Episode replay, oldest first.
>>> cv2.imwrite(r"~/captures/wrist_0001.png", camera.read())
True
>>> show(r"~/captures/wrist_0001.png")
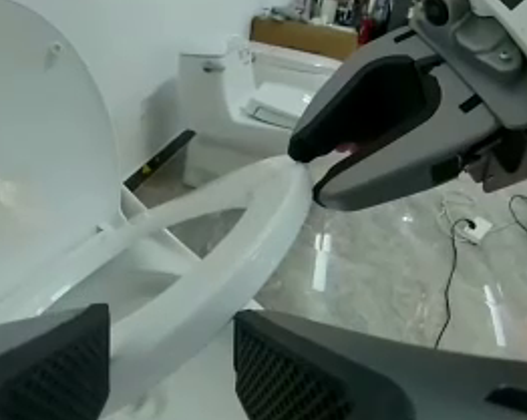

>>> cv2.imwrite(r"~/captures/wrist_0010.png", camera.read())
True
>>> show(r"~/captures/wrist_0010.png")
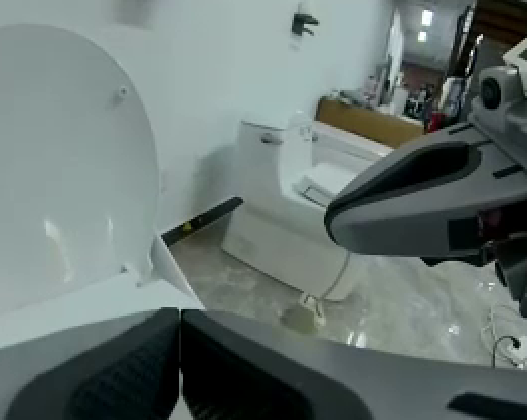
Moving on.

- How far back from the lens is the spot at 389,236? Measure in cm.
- ~14.3 centimeters
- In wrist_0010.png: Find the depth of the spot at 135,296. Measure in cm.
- ~46.0 centimeters
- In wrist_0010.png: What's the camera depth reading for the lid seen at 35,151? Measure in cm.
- ~32.2 centimeters
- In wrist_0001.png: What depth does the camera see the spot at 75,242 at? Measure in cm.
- ~42.8 centimeters
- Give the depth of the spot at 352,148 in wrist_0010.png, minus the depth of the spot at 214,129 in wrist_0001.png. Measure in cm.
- 67.0 centimeters
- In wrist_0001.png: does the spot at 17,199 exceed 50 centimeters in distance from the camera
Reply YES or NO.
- NO
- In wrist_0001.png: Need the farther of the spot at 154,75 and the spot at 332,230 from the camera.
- the spot at 332,230
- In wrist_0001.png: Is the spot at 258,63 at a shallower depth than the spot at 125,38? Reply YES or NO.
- NO
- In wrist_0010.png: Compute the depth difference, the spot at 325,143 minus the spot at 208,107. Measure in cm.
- ~75.1 centimeters
